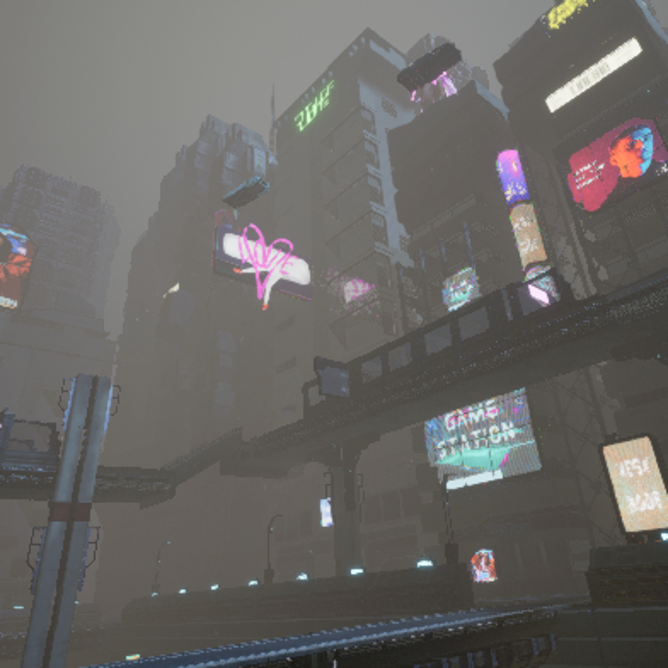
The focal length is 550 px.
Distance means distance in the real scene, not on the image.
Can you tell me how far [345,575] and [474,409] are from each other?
1467 centimetres

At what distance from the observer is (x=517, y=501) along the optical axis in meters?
37.8

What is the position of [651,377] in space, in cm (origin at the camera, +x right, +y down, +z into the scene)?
(1929, 248, 3221)

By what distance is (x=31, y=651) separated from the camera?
3215 centimetres

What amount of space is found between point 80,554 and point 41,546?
220 cm

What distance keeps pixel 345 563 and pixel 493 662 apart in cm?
1973

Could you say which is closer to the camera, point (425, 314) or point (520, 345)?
point (520, 345)

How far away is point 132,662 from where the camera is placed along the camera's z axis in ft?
56.5

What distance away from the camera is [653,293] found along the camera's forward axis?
76.9 ft

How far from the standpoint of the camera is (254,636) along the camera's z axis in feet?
132

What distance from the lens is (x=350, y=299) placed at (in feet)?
216

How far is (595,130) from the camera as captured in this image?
37.7 m

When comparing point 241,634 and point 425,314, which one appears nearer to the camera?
point 241,634

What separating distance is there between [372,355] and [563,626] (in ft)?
61.9

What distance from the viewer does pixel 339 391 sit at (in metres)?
37.2

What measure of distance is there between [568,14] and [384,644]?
47.4 m

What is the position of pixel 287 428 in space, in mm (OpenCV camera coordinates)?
(-3415, 6979, 43431)

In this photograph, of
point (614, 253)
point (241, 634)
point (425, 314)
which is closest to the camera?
point (614, 253)

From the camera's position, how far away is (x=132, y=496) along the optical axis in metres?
41.1

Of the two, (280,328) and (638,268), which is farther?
(280,328)

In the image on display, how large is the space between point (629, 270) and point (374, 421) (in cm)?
2018

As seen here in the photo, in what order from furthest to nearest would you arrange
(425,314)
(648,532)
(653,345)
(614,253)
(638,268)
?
(425,314) → (614,253) → (638,268) → (653,345) → (648,532)

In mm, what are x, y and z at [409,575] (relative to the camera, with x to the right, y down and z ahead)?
(4336, 13035, 31479)
